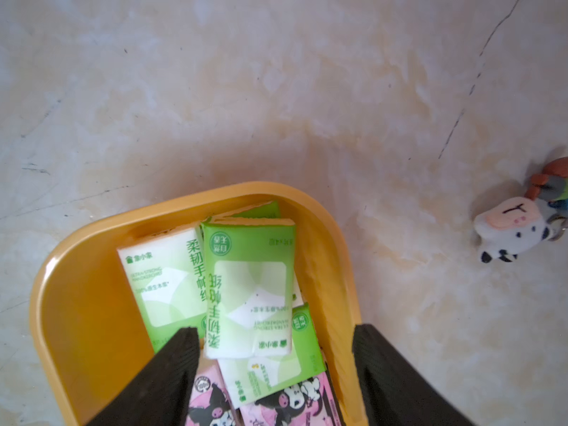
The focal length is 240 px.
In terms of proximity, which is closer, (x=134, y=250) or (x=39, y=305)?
(x=39, y=305)

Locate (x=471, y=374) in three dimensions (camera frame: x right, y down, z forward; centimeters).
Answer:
(18.4, 14.8, 24.6)

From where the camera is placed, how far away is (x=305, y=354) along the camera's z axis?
17.6 cm

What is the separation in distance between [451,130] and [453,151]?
1.6 centimetres

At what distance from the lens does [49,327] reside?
11.4 cm

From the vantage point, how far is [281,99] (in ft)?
0.585

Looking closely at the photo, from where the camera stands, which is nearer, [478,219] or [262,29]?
[262,29]

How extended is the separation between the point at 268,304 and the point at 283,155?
0.103 meters

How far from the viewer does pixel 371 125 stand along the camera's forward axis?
19.3 cm

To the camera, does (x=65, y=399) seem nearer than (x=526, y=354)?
Yes

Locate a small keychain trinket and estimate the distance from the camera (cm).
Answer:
[527, 217], 19.8 cm

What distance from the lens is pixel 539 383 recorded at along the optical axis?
0.263 metres

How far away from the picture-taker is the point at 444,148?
20.7 cm

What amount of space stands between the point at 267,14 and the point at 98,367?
0.241 m

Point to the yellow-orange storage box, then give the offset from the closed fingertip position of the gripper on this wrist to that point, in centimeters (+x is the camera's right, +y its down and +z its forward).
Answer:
(77,258), offset (-10.2, -2.8, 2.2)

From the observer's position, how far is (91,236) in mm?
108

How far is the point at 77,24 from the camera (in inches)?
5.86

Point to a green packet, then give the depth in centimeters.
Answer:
[249,287], 13.1 centimeters

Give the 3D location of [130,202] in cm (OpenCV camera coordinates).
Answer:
(-11.3, -0.7, 16.9)

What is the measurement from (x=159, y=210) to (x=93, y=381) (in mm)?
107
